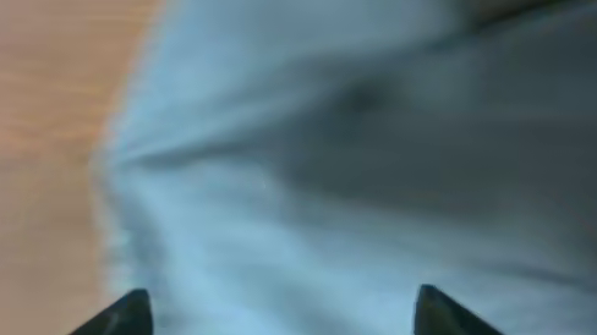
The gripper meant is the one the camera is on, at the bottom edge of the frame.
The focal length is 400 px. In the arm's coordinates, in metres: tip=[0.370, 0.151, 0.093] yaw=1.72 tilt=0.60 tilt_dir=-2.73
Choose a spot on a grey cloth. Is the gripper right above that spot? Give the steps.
Grey cloth: pixel (363, 150)
Spot straight below the gripper: (318, 276)
Error right in the picture ≈ 0.023 m
Error up in the picture ≈ 0.061 m
Picture right, in the arm's axes = (cos(yaw), sin(yaw)) = (cos(1.72), sin(1.72)) = (-0.149, 0.989)
Picture up, in the arm's axes = (-sin(yaw), cos(yaw)) = (-0.989, -0.149)
Move = error right · picture right + error up · picture up = 0.023 · (-0.149, 0.989) + 0.061 · (-0.989, -0.149) = (-0.064, 0.014) m
Target = tip + move = (0.370, 0.151) + (-0.064, 0.014) = (0.306, 0.165) m
Distance to move = √((-0.064)² + 0.014²) = 0.066 m
Lined up (within 0.02 m)? 0.066 ≥ 0.02, so no
